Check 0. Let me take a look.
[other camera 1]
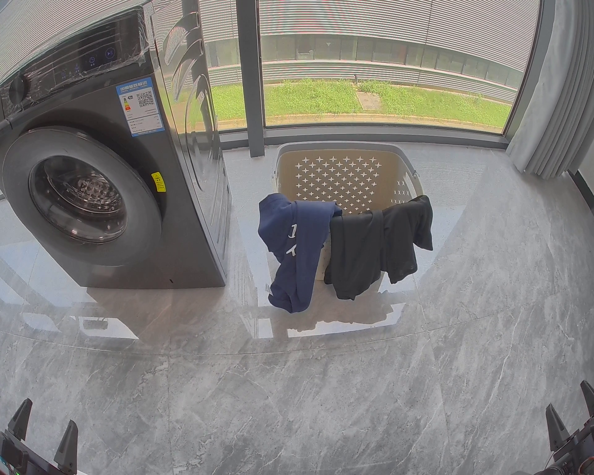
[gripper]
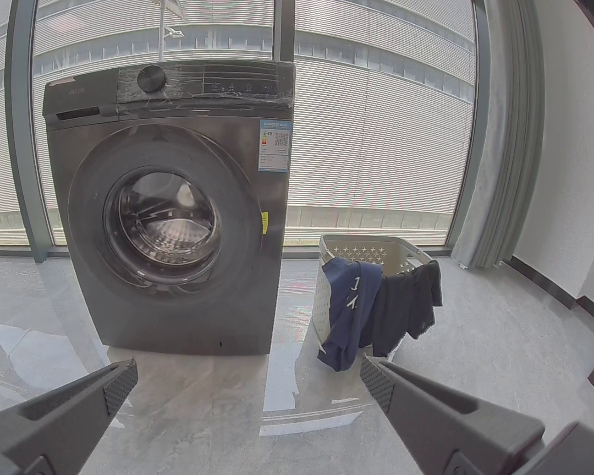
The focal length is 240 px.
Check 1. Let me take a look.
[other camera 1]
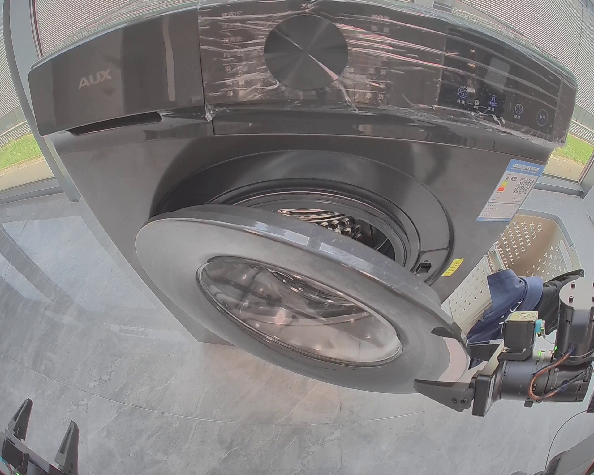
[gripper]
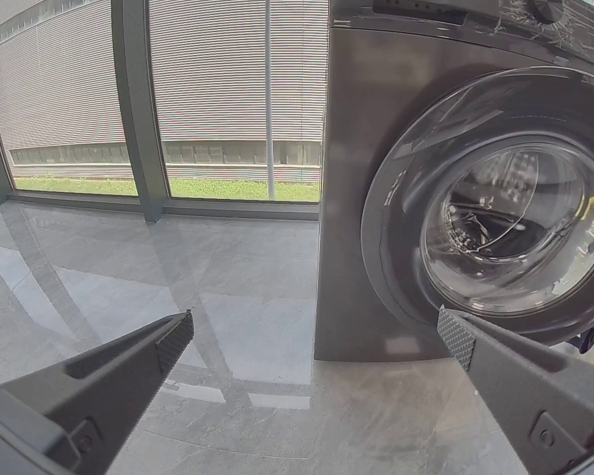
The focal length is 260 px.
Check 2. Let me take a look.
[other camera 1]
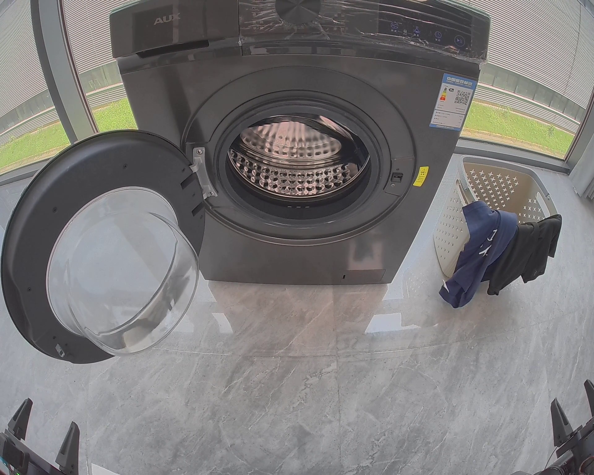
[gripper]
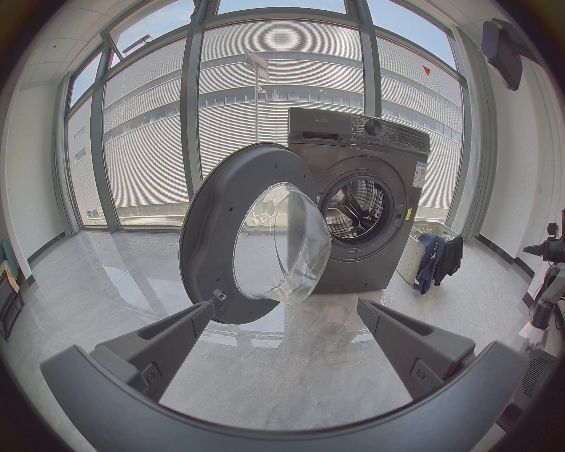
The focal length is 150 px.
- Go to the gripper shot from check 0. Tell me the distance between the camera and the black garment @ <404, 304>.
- 28.6 inches
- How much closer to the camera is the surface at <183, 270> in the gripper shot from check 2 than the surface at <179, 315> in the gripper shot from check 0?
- 15.5 inches
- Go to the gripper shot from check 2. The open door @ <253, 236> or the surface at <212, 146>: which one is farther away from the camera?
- The surface at <212, 146>
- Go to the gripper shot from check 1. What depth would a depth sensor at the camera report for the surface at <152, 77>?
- 36.9 inches
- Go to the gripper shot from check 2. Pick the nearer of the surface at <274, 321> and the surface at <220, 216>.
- The surface at <220, 216>
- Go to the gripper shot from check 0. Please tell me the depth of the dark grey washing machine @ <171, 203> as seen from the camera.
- 19.6 inches
